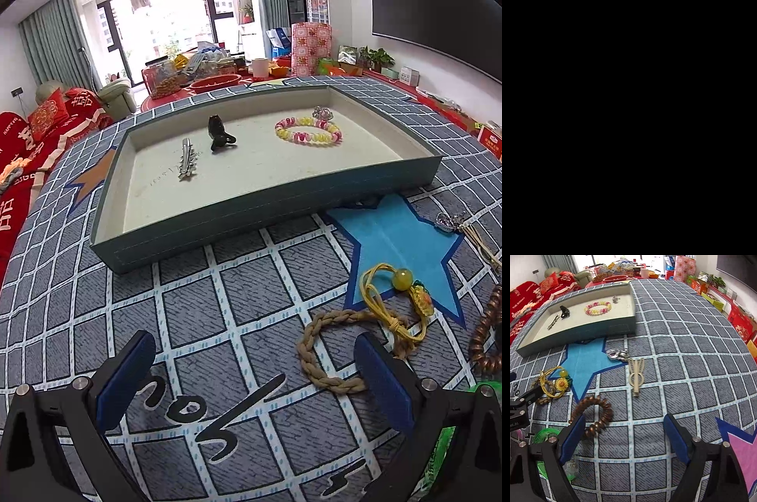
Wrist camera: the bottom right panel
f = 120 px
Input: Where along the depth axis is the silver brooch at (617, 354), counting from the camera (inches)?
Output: ~6.5in
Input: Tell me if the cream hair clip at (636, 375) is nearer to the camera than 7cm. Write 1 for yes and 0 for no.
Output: 0
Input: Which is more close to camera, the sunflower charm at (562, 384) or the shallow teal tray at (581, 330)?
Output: The sunflower charm
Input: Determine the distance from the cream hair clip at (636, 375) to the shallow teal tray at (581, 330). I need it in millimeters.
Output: ~117mm
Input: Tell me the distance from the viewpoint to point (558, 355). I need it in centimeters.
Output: ~18.1cm
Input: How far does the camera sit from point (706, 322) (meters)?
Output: ~0.204m
